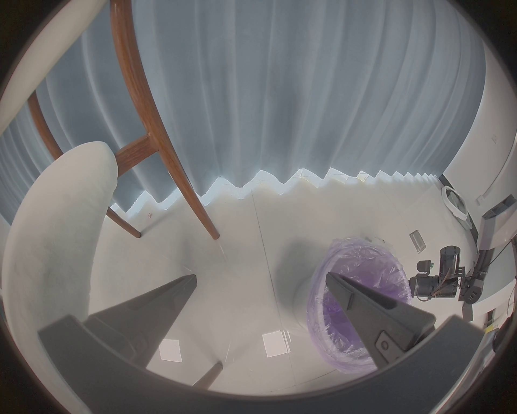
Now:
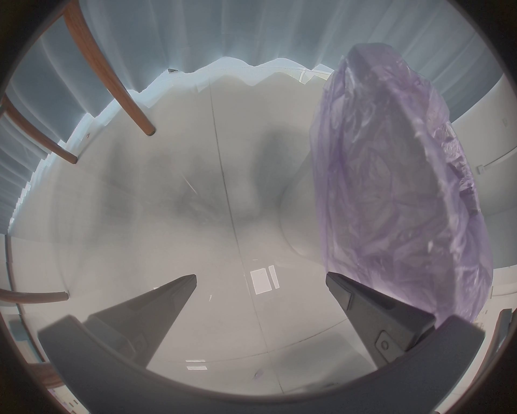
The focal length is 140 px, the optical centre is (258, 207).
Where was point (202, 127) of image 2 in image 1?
[253, 239]
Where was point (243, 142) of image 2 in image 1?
[281, 252]
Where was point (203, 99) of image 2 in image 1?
[251, 212]
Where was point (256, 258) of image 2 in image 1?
[290, 325]
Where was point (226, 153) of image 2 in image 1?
[271, 260]
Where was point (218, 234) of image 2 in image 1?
[268, 312]
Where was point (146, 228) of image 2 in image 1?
[218, 307]
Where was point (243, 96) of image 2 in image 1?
[277, 211]
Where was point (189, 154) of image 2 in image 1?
[247, 260]
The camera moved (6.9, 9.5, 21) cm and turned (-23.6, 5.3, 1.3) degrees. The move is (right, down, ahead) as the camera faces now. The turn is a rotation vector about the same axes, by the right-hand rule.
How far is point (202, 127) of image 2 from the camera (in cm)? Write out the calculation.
Same point in image 1: (253, 239)
Lens distortion: too large to triangulate
Depth by eye ≈ 29.0 cm
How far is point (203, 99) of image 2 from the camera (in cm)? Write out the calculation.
Same point in image 1: (251, 212)
Lens distortion: too large to triangulate
Depth by eye ≈ 31.3 cm
